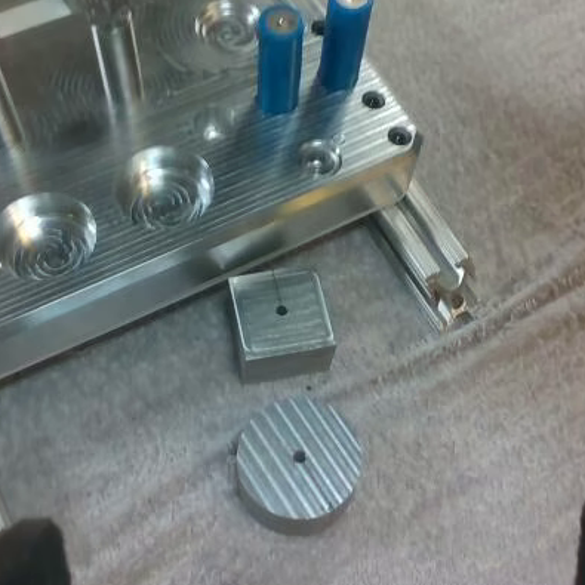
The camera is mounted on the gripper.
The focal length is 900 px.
### The square block seen at x=285, y=341 won't move. To reach it, does the round grey puck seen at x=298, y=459 go up or down in the image?
up

### Is the square block seen at x=285, y=341 wider than 1.8 centimetres across?
yep

### Is the 10 centimetres finger gap too small to fit the round grey puck?
nope

